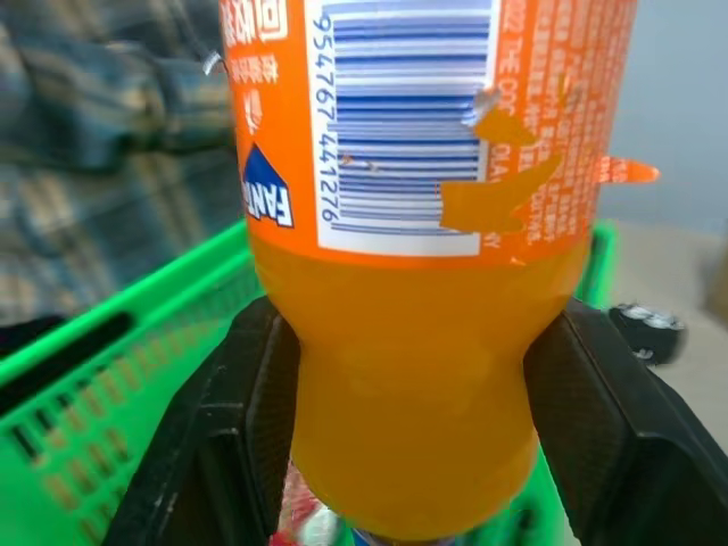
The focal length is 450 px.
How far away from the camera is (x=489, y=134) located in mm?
55

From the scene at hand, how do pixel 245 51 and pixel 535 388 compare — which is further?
pixel 535 388

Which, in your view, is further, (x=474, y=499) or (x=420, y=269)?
(x=474, y=499)

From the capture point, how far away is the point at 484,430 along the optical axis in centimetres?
8.3

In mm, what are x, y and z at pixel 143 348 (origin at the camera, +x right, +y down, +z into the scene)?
(-154, 52, 310)

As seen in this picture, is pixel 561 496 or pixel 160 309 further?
pixel 160 309

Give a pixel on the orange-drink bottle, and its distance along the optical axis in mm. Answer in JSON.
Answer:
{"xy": [415, 243], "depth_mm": 60}

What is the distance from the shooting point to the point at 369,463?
8.8 cm

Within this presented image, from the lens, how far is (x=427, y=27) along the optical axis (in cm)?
5.3

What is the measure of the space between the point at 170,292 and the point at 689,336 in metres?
0.48

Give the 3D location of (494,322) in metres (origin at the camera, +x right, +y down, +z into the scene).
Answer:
(0.019, 0.007, 0.067)

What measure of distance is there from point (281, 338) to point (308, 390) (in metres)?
0.01

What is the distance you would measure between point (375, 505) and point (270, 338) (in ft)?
0.15

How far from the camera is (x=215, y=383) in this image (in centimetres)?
6.7

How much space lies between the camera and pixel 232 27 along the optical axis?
6.2 cm

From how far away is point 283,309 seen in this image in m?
0.08

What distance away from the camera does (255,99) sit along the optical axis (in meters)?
0.06

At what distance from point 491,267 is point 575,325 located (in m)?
0.03
